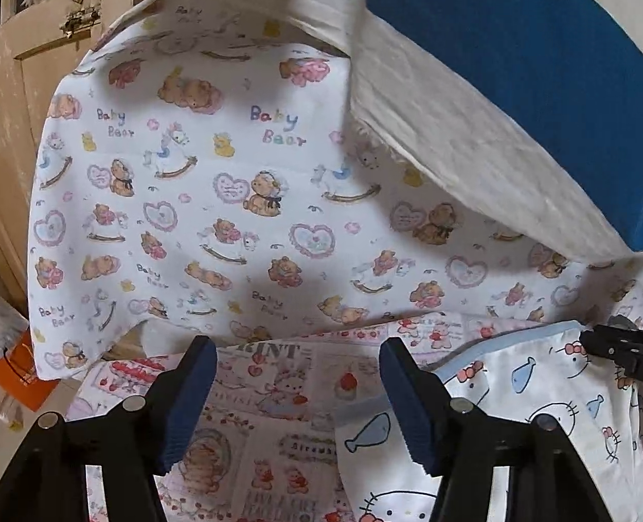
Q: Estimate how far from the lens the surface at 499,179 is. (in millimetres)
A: Its depth is about 113 mm.
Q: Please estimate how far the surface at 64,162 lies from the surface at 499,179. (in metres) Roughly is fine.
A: Straight line: 0.31 m.
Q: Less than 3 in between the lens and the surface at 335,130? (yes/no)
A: no
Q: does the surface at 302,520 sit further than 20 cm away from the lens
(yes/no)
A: no
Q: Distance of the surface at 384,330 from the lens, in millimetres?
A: Close to 210 mm.
